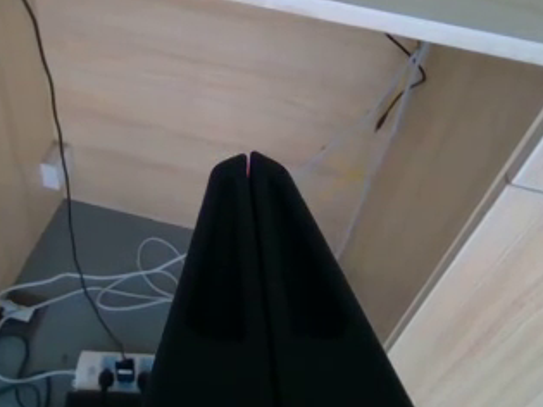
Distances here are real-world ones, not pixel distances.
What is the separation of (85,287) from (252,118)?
22.51 inches

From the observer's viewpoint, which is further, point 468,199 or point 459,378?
point 459,378

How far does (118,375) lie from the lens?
119.4 cm

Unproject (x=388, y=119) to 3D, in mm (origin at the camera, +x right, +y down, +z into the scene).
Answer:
(228, -162, 1140)

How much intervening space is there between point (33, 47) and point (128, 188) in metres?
0.443

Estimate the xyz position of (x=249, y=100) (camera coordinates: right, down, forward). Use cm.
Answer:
(-4.5, -21.1, 118.1)

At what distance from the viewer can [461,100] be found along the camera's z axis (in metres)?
0.795

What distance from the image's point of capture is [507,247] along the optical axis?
647mm

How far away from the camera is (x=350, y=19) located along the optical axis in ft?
1.523

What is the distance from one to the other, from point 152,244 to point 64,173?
11.15 inches

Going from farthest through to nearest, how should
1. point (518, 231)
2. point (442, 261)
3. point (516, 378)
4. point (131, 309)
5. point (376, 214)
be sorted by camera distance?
point (131, 309), point (376, 214), point (516, 378), point (442, 261), point (518, 231)

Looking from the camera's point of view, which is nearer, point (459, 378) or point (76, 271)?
point (459, 378)

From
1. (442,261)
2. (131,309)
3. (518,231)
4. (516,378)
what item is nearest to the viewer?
(518,231)

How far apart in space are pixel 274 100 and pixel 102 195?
0.564 meters

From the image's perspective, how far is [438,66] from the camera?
3.056 ft

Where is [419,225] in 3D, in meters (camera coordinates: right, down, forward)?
(0.213, 0.032, 0.850)

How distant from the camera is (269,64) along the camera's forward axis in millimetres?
1113

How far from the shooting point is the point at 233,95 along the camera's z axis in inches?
46.28

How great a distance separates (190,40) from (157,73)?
0.113 meters

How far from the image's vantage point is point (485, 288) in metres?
0.708

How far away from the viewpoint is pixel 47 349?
123.3 centimetres

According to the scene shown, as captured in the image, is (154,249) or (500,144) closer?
(500,144)

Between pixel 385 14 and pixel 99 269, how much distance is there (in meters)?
1.086
